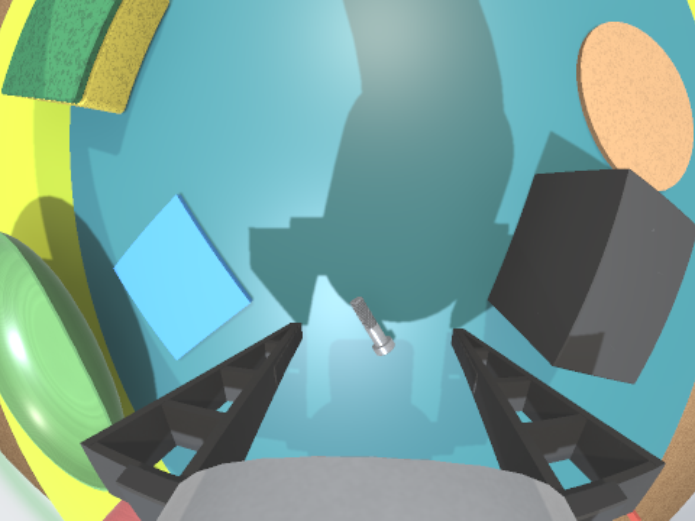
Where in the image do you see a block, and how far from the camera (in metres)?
[594, 269], 0.066 metres

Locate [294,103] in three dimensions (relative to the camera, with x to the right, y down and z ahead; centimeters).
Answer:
(-2.3, -6.4, 12.0)

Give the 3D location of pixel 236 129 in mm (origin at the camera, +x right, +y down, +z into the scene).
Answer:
(-48, -55, 124)

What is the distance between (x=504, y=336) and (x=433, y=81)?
11.8 cm

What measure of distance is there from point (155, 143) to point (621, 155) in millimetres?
223

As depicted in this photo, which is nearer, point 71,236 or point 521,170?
point 521,170

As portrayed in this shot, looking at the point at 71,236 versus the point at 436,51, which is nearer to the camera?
the point at 436,51

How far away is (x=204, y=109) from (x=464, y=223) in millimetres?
124

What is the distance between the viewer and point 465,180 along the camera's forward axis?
120mm

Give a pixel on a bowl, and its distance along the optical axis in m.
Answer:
[45, 352], 0.162 m

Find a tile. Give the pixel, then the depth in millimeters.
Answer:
(180, 280), 136 millimeters

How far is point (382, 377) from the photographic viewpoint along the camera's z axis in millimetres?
141

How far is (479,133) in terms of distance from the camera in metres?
0.116

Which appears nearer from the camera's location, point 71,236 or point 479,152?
point 479,152

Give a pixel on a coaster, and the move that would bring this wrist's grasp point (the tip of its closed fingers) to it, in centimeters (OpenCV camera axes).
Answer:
(634, 103), offset (12.9, -11.1, -3.0)

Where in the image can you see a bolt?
[372,327]

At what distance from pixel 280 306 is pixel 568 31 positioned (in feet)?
0.629

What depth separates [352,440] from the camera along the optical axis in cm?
15.2

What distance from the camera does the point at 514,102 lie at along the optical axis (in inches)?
4.36

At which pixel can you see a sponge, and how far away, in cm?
[100, 61], 9.2 cm

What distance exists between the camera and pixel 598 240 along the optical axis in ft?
0.221

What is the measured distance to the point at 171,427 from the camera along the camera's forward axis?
0.218ft

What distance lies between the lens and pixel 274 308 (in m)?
0.139
